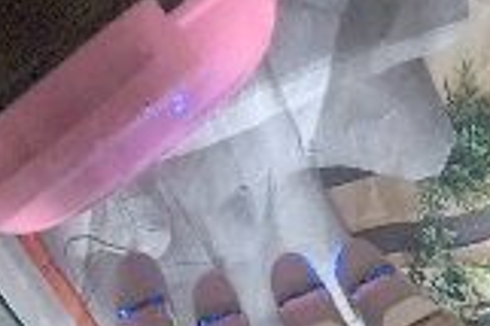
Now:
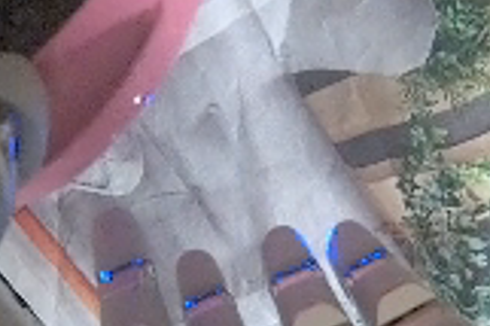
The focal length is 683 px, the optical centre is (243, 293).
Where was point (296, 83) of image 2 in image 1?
[321, 176]
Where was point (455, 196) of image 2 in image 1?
[459, 291]
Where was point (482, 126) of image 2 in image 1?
[488, 232]
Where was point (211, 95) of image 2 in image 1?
[242, 179]
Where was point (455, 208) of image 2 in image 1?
[459, 302]
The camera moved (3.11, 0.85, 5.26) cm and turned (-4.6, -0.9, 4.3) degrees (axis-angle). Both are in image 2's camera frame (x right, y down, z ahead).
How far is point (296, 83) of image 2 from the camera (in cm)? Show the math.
In image 1: (321, 176)
Lens distortion: small, but non-square pixels can throw off triangulation
Estimated depth ≈ 64.1 cm
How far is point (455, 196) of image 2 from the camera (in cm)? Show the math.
In image 1: (459, 291)
Lens distortion: small, but non-square pixels can throw off triangulation
Estimated depth ≈ 60.5 cm
